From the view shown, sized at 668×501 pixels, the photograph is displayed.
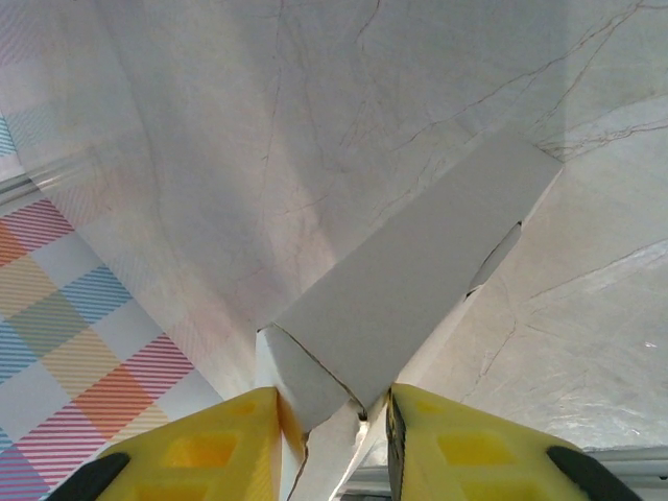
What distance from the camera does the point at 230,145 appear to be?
28.6cm

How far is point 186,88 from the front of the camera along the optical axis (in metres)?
0.282

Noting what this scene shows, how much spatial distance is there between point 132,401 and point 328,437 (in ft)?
2.364

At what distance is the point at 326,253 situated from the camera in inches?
11.09

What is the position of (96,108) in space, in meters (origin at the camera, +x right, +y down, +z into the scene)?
(-0.225, -0.139, 0.393)

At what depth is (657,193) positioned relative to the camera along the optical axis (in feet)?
0.461

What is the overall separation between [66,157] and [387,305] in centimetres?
58.2

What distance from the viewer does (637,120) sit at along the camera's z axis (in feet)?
0.438

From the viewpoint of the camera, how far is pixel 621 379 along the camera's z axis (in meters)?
0.188

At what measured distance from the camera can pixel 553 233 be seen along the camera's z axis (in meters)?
0.172

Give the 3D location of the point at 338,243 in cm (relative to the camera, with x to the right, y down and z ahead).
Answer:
(0.6, -0.5, 26.8)

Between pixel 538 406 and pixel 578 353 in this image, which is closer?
pixel 578 353

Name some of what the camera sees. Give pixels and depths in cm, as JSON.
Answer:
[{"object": "box", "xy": [418, 271], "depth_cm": 10.6}]

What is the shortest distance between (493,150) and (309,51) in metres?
0.106

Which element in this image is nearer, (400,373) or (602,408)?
(400,373)

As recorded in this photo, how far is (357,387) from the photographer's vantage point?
8.4cm

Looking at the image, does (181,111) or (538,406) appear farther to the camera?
(181,111)

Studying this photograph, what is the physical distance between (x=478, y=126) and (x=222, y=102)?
0.556 ft
